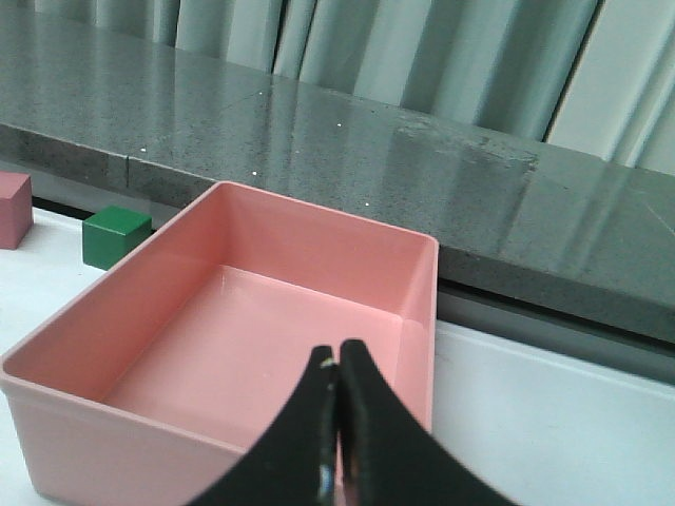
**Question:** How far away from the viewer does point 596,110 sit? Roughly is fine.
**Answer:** Close to 95cm.

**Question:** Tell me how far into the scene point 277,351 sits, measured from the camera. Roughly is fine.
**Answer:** I'd estimate 48cm.

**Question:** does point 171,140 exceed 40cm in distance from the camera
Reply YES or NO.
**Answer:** YES

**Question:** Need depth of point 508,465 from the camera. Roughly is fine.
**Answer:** Maybe 42cm.

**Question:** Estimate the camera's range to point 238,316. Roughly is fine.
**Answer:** 51cm, roughly.

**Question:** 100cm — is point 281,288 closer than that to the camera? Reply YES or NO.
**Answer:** YES

